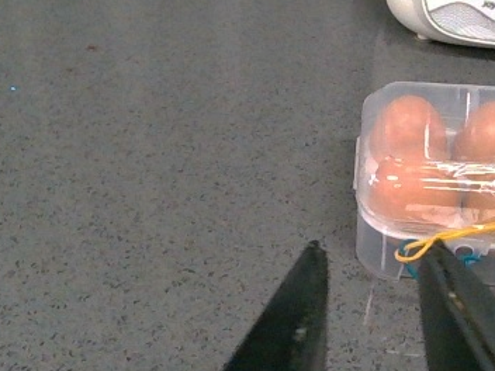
Operator: The box @ x=460, y=170 right of the gripper? True or false?
Robot: True.
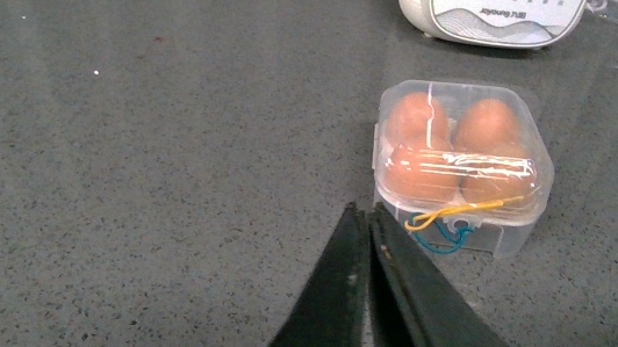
Operator: The box @ x=461, y=166 right of the gripper? True or false?
Robot: True.
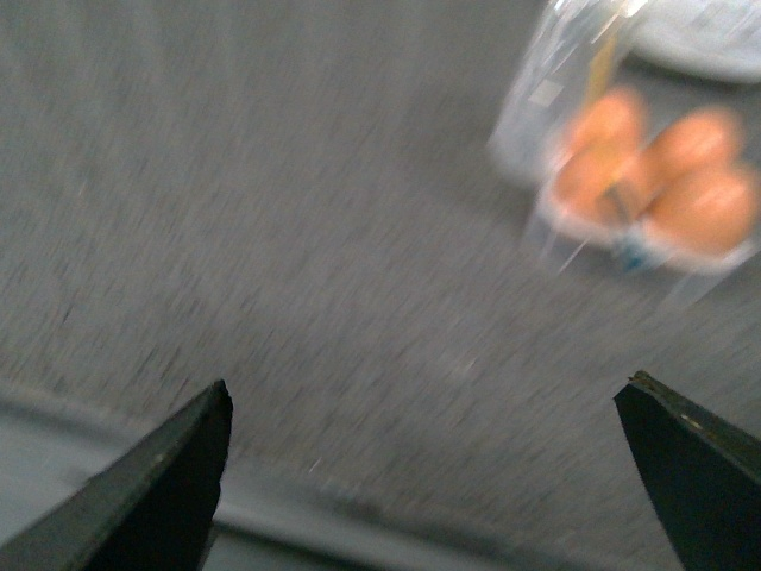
Operator: The box @ x=631, y=179 right of the gripper? True or false?
Robot: True.
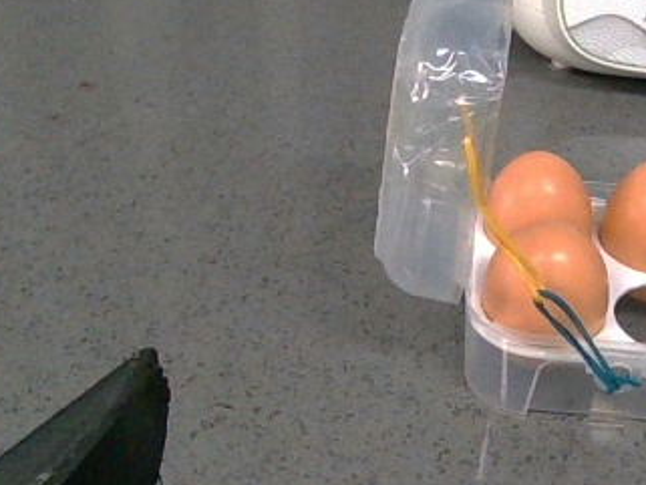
Operator: The box @ x=614, y=377 right of the gripper? True or false?
Robot: True.
